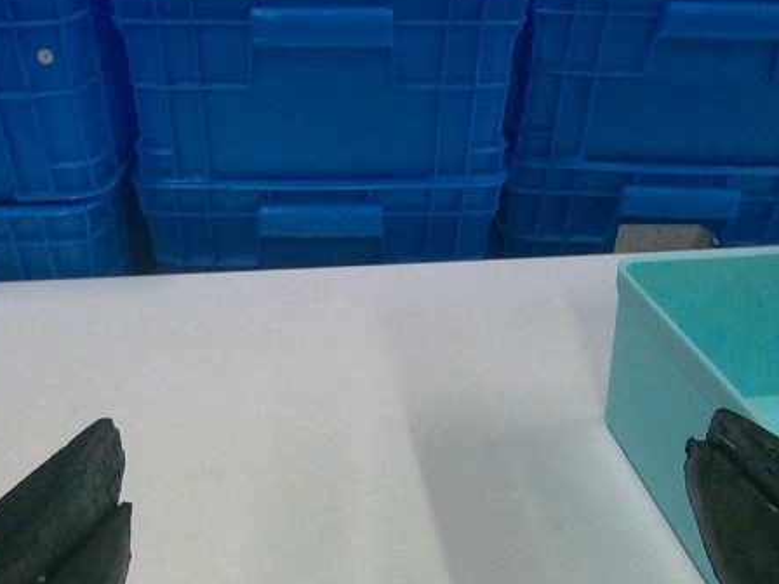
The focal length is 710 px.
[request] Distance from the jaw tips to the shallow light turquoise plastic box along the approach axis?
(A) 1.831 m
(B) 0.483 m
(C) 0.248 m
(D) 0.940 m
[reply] (C) 0.248 m
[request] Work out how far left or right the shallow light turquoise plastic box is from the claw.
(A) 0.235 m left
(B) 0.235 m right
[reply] (B) 0.235 m right
